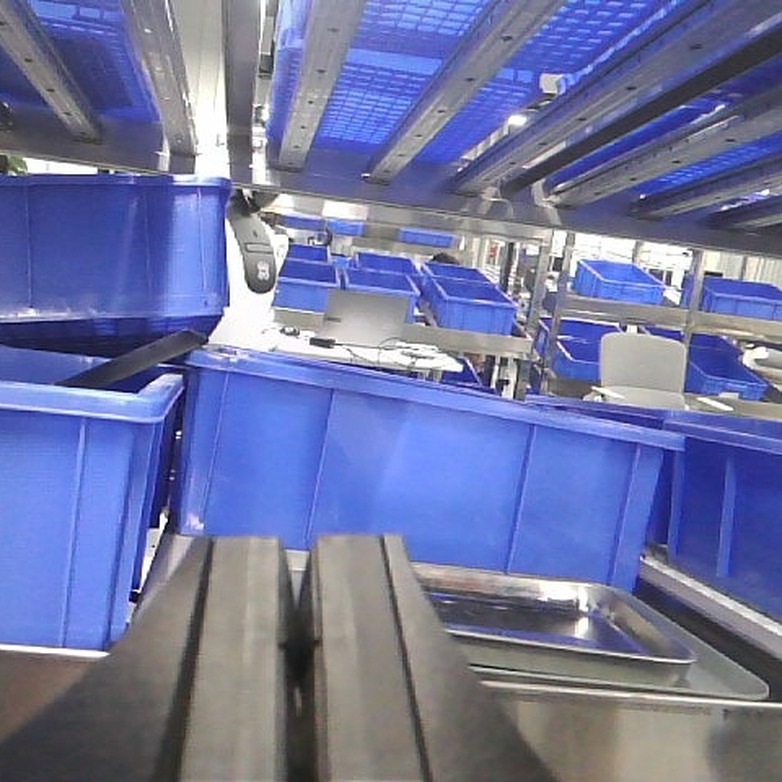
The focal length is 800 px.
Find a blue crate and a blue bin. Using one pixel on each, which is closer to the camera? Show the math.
Blue crate: at (375, 452), depth ≈ 75.2 cm
Blue bin: at (49, 256), depth ≈ 95.4 cm
Depths: 75.2 < 95.4
Closer: blue crate
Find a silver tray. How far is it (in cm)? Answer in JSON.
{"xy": [517, 623], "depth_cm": 67.7}
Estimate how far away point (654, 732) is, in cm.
46.9
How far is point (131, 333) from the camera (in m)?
0.982
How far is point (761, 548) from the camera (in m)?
0.780
